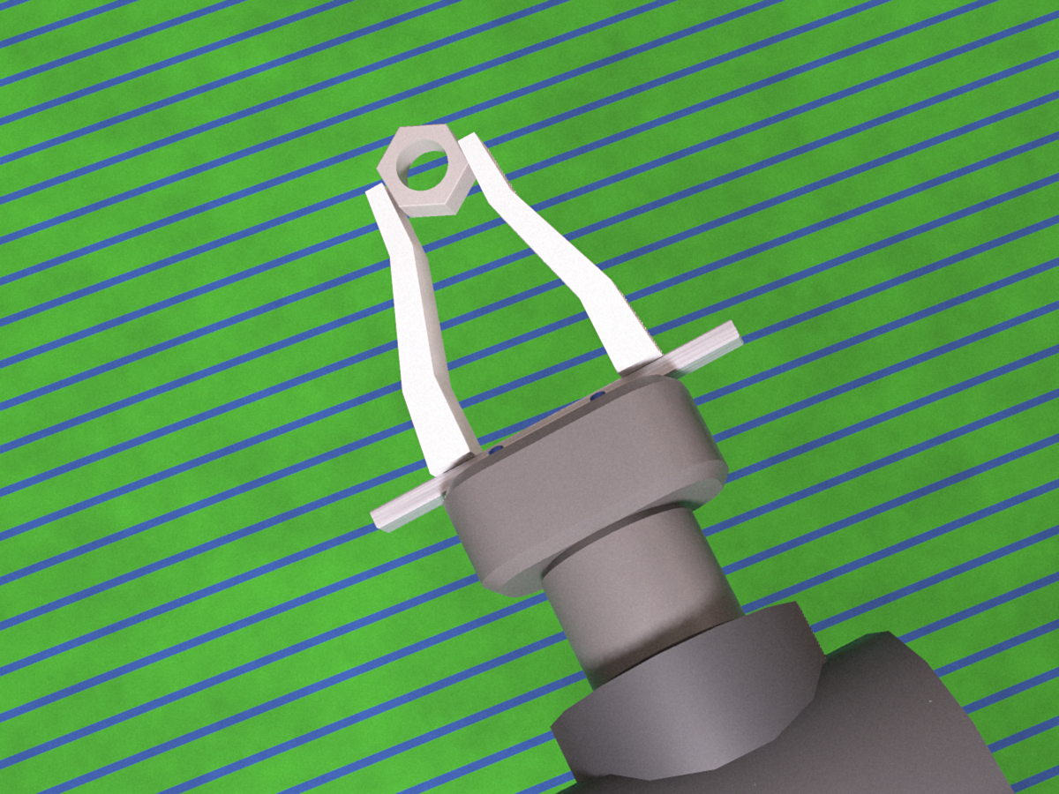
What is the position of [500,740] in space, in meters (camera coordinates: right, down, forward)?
(-0.020, 0.239, 1.658)

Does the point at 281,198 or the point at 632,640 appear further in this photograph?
the point at 281,198

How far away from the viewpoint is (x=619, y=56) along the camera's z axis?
183.9cm

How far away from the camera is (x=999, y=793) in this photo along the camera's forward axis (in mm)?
638

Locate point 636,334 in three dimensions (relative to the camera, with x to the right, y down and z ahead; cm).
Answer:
(3.2, -1.8, 70.5)

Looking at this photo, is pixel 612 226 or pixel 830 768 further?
pixel 612 226

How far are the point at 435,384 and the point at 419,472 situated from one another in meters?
1.009

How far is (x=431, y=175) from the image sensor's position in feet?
5.913

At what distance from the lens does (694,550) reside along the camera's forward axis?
69.0cm

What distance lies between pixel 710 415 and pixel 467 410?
17.8 cm

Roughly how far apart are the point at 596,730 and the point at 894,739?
3.28 inches

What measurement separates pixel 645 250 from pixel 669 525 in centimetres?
110.6

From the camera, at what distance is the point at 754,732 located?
25.70 inches

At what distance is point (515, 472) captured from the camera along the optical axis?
27.25 inches

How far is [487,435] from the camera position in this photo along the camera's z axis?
173.3cm

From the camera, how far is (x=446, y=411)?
2.342 ft

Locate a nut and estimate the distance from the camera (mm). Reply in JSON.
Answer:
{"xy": [408, 152], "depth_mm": 742}

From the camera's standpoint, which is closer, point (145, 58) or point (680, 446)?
point (680, 446)
